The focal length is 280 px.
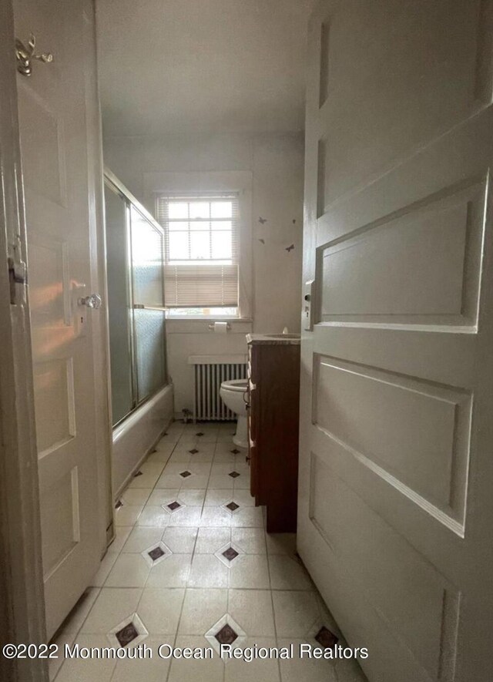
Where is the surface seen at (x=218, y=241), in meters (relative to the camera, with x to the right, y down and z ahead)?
(-0.26, -0.93, 2.60)

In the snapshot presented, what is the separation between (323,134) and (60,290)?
3.19 feet

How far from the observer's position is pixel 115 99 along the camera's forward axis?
79.5 inches

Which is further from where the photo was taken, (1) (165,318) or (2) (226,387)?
(1) (165,318)

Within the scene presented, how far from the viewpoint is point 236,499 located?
1.52 meters

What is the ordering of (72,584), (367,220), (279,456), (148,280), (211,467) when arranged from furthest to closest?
(148,280)
(211,467)
(279,456)
(72,584)
(367,220)

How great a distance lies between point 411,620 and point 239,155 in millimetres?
2955

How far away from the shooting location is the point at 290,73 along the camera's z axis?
5.97ft

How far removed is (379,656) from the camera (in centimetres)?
67

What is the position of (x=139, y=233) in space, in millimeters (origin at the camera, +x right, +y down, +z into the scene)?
(-792, -795, 2064)

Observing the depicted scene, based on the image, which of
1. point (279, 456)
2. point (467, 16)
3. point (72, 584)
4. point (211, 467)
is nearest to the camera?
point (467, 16)

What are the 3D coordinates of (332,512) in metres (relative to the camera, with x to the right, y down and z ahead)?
(0.27, 0.54, 0.87)

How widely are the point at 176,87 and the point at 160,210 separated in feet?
2.96

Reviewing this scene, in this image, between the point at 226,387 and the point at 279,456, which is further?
the point at 226,387

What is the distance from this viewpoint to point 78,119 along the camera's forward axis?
964 mm

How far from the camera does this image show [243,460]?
1.96m

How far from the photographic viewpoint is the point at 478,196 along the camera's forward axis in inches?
17.8

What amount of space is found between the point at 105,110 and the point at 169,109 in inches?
18.8

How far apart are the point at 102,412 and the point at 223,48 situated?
7.00 feet

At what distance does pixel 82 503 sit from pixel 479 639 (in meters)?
1.08

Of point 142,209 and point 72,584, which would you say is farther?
point 142,209

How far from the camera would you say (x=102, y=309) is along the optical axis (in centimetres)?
117

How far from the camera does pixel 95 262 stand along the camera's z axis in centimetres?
111
